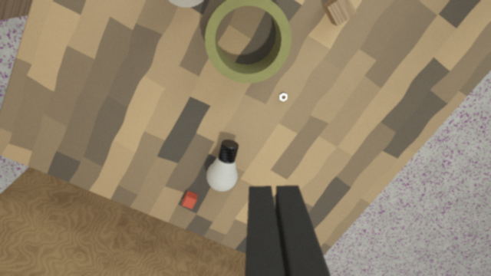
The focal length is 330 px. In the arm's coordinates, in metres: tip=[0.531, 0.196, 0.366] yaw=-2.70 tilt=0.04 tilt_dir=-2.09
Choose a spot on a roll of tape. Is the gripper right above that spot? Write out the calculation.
Roll of tape: pixel (261, 66)
Spot straight below the gripper: (240, 41)
Gap right in the picture ~ 0.024 m
Gap up in the picture ~ -0.027 m
Picture right, in the arm's axes = (cos(yaw), sin(yaw)) = (cos(-2.70), sin(-2.70)) = (-0.904, -0.427)
Picture up, in the arm's axes = (-sin(yaw), cos(yaw)) = (0.427, -0.904)
Move = gap right * picture right + gap up * picture up = 0.024 * (-0.904, -0.427) + (-0.027) * (0.427, -0.904) = (-0.033, 0.014) m
New position = tip + move = (0.531, 0.196) + (-0.033, 0.014) = (0.498, 0.210) m
Length of the move = sqrt((-0.033)**2 + 0.014**2) = 0.036 m
Lined up (within 0.02 m)? 0.036 >= 0.02, so no
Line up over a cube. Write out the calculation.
Cube: pixel (339, 11)
Spot straight below the gripper: (240, 41)
Gap right in the picture ~ 0.116 m
Gap up in the picture ~ 0.036 m
Picture right, in the arm's axes = (cos(yaw), sin(yaw)) = (cos(-2.70), sin(-2.70)) = (-0.904, -0.427)
Picture up, in the arm's axes = (-sin(yaw), cos(yaw)) = (0.427, -0.904)
Move = gap right * picture right + gap up * picture up = 0.116 * (-0.904, -0.427) + 0.036 * (0.427, -0.904) = (-0.089, -0.082) m
New position = tip + move = (0.531, 0.196) + (-0.089, -0.082) = (0.442, 0.114) m
Length of the move = sqrt((-0.089)**2 + (-0.082)**2) = 0.121 m
Lined up already (within 0.02 m)? 0.121 >= 0.02, so no
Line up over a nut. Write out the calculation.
Nut: pixel (285, 98)
Spot straight below the gripper: (240, 41)
Gap right in the picture ~ 0.059 m
Gap up in the picture ~ -0.078 m
Picture right, in the arm's axes = (cos(yaw), sin(yaw)) = (cos(-2.70), sin(-2.70)) = (-0.904, -0.427)
Picture up, in the arm's axes = (-sin(yaw), cos(yaw)) = (0.427, -0.904)
Move = gap right * picture right + gap up * picture up = 0.059 * (-0.904, -0.427) + (-0.078) * (0.427, -0.904) = (-0.087, 0.045) m
New position = tip + move = (0.531, 0.196) + (-0.087, 0.045) = (0.444, 0.241) m
Length of the move = sqrt((-0.087)**2 + 0.045**2) = 0.098 m
Lined up already (within 0.02 m)? 0.098 >= 0.02, so no
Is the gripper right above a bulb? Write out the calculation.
Bulb: pixel (224, 167)
Spot straight below the gripper: (240, 41)
Gap right in the picture ~ -0.027 m
Gap up in the picture ~ -0.165 m
Picture right, in the arm's axes = (cos(yaw), sin(yaw)) = (cos(-2.70), sin(-2.70)) = (-0.904, -0.427)
Picture up, in the arm's axes = (-sin(yaw), cos(yaw)) = (0.427, -0.904)
Move = gap right * picture right + gap up * picture up = -0.027 * (-0.904, -0.427) + (-0.165) * (0.427, -0.904) = (-0.046, 0.161) m
New position = tip + move = (0.531, 0.196) + (-0.046, 0.161) = (0.485, 0.357) m
Length of the move = sqrt((-0.046)**2 + 0.161**2) = 0.167 m
Lined up (within 0.02 m)? 0.167 >= 0.02, so no
